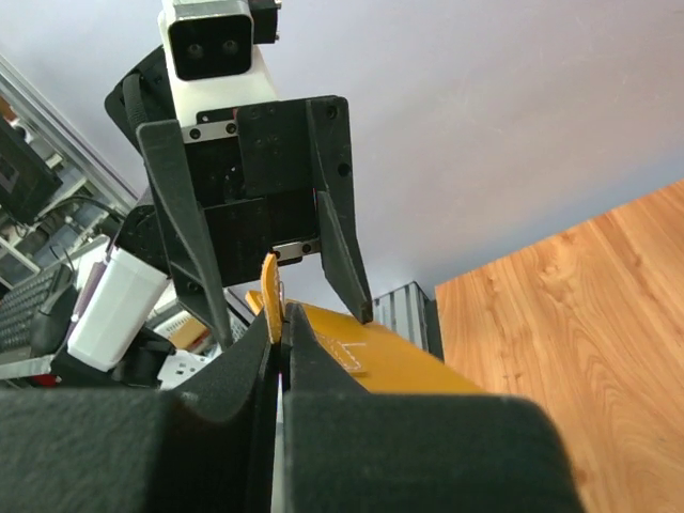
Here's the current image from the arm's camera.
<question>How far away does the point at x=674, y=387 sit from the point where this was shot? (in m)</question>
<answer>Roughly 0.450 m from the viewpoint.</answer>
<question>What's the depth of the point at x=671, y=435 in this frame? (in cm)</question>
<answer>Somewhere near 42.4 cm.</answer>
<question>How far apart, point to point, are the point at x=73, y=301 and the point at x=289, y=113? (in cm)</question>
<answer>48.4 cm or so.</answer>
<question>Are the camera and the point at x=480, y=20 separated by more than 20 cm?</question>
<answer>yes</answer>
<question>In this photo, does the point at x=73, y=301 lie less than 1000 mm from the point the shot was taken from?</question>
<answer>yes</answer>
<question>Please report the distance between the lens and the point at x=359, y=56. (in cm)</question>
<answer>Estimated at 59.2 cm.</answer>
